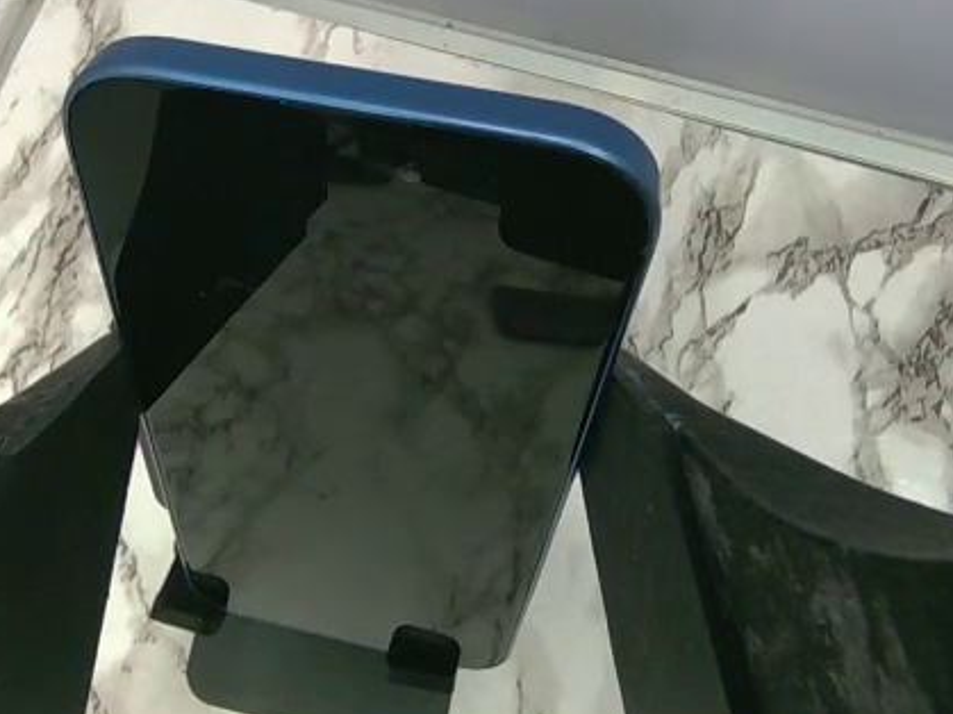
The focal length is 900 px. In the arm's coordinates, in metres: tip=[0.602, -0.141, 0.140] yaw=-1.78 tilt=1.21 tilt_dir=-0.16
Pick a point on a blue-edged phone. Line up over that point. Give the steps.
Blue-edged phone: at (367, 283)
Where the gripper would land: (358, 359)
Offset right in the image ≈ 0.008 m
Offset up in the image ≈ 0.002 m
Image right, in the arm's axes = (cos(yaw), sin(yaw)) = (cos(-1.78), sin(-1.78)) = (-0.208, -0.978)
Image up, in the arm's axes = (-sin(yaw), cos(yaw)) = (0.978, -0.208)
Move = offset right · image right + offset up · image up = 0.008 · (-0.208, -0.978) + 0.002 · (0.978, -0.208) = (0.000, -0.008) m
Target = tip + move = (0.602, -0.141) + (0.000, -0.008) = (0.602, -0.149) m
Length of the move = √(0.000² + (-0.008)²) = 0.008 m
Lined up before moving (within 0.02 m)? 0.008 < 0.02, so yes
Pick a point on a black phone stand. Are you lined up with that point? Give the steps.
Black phone stand: at (321, 692)
Where the gripper would land: (358, 359)
Offset right in the image ≈ -0.029 m
Offset up in the image ≈ -0.065 m
Image right, in the arm's axes = (cos(yaw), sin(yaw)) = (cos(-1.78), sin(-1.78)) = (-0.208, -0.978)
Image up, in the arm's axes = (-sin(yaw), cos(yaw)) = (0.978, -0.208)
Move = offset right · image right + offset up · image up = -0.029 · (-0.208, -0.978) + (-0.065) · (0.978, -0.208) = (-0.058, 0.042) m
Target = tip + move = (0.602, -0.141) + (-0.058, 0.042) = (0.544, -0.099) m
Length of the move = √((-0.058)² + 0.042²) = 0.072 m
Lined up (within 0.02 m)? 0.072 ≥ 0.02, so no
